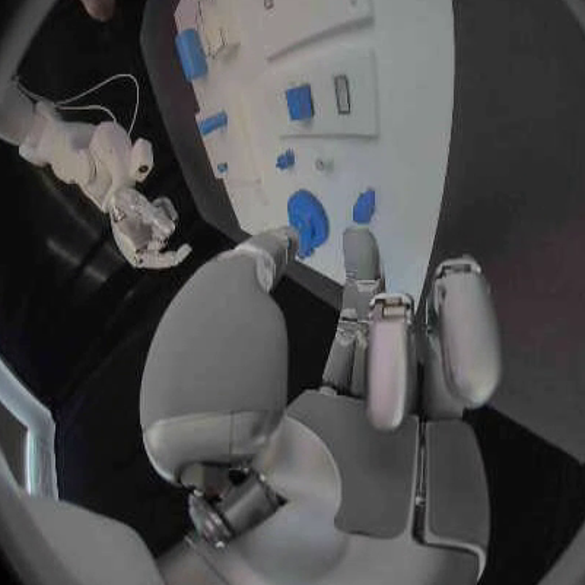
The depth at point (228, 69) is 6.8 inches.
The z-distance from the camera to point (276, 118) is 6.9 inches.
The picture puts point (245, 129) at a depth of 8.5 inches.
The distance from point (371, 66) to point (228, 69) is 7.2 inches.
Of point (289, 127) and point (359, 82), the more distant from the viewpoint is point (289, 127).
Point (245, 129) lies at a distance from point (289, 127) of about 3.2 inches.
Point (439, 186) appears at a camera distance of 4.2 inches.
